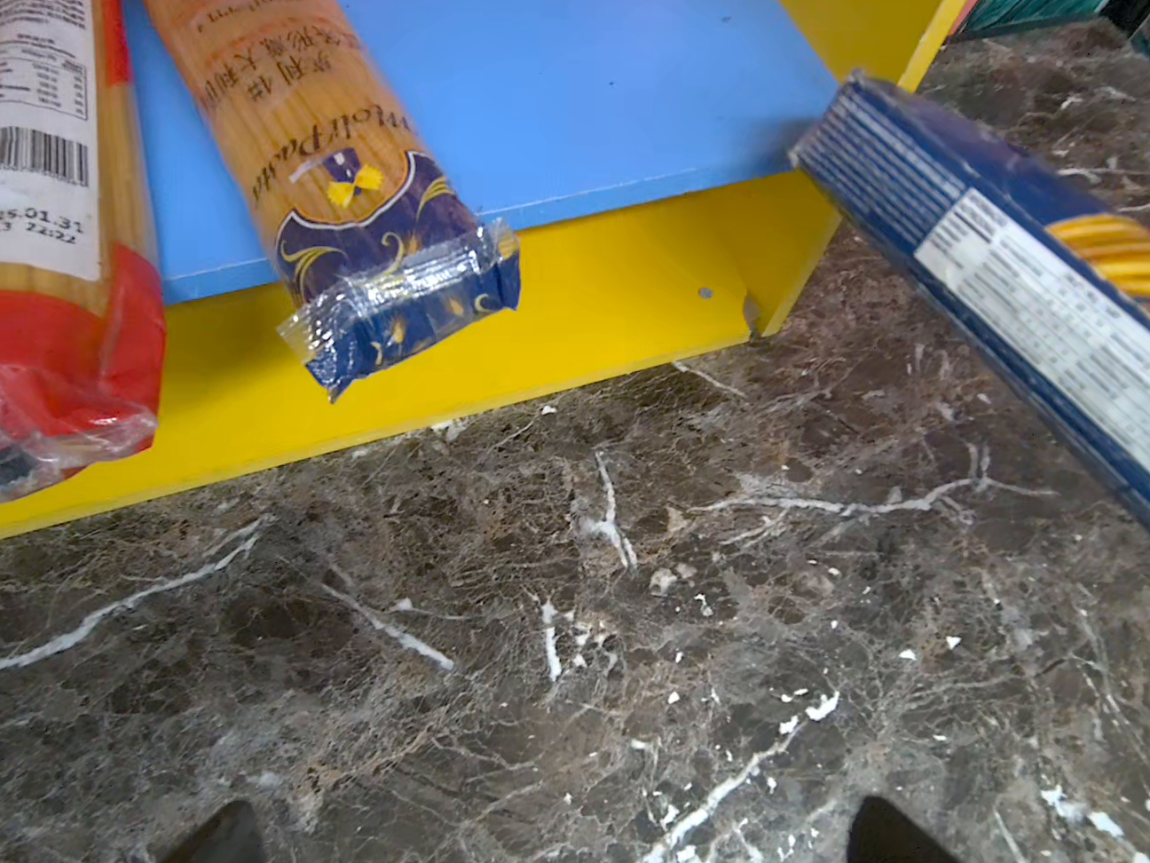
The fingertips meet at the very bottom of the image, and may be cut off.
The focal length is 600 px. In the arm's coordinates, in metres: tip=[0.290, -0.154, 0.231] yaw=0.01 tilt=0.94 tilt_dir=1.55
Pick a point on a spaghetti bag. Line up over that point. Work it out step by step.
Spaghetti bag: at (27, 393)
Going straight down, the gripper lands at: (524, 824)
Offset right in the picture ≈ -0.146 m
Offset up in the picture ≈ 0.103 m
Picture right, in the arm's axes = (cos(yaw), sin(yaw)) = (cos(0.01), sin(0.01)) = (1.000, 0.010)
Picture up, in the arm's axes = (-sin(yaw), cos(yaw)) = (-0.010, 1.000)
Move = offset right * picture right + offset up * picture up = -0.146 * (1.000, 0.010) + 0.103 * (-0.010, 1.000) = (-0.147, 0.102) m
New position = tip + move = (0.290, -0.154) + (-0.147, 0.102) = (0.143, -0.052) m
Length of the move = sqrt((-0.147)^2 + 0.102^2) = 0.179 m
Lined up to begin with (within 0.02 m)? 0.179 >= 0.02, so no
